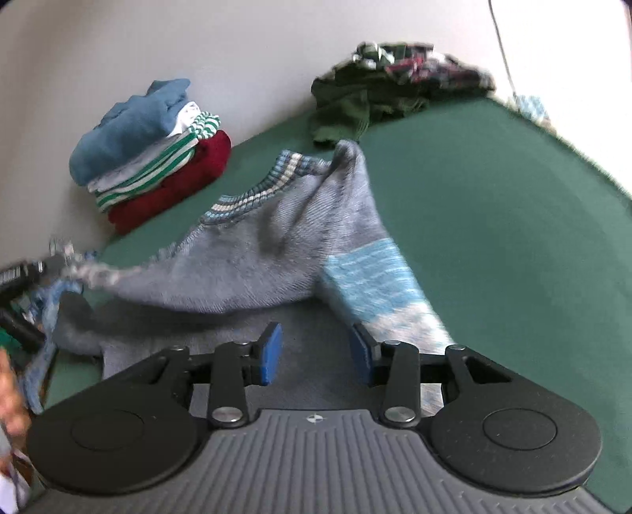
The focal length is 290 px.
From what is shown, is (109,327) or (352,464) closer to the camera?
(352,464)

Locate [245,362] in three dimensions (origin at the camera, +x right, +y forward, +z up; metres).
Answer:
(-0.022, 0.085, -0.033)

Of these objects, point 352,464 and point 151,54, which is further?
point 151,54

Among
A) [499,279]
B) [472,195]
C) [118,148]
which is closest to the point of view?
[499,279]

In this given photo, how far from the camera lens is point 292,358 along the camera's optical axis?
0.186 meters

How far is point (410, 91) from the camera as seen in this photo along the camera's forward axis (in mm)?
359

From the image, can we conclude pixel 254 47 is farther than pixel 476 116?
Yes

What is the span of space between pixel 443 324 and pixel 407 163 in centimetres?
18.9

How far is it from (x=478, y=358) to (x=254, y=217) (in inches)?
10.22

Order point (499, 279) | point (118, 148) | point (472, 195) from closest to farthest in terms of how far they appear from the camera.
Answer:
point (499, 279)
point (472, 195)
point (118, 148)

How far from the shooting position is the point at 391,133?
344mm

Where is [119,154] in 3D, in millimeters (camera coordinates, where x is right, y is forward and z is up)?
(-319, 373, 165)

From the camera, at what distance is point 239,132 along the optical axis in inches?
21.72

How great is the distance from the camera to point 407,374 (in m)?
0.074

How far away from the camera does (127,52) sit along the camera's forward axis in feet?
1.240

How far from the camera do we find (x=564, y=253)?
0.499ft

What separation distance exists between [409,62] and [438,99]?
77 mm

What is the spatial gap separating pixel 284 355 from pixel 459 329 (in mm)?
115

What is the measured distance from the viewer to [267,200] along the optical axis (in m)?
0.311

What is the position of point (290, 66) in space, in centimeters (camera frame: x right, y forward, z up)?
(-5.0, 47.1, 36.2)

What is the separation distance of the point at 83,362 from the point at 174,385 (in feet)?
1.245

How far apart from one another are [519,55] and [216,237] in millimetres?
748

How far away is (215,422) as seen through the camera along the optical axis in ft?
0.167
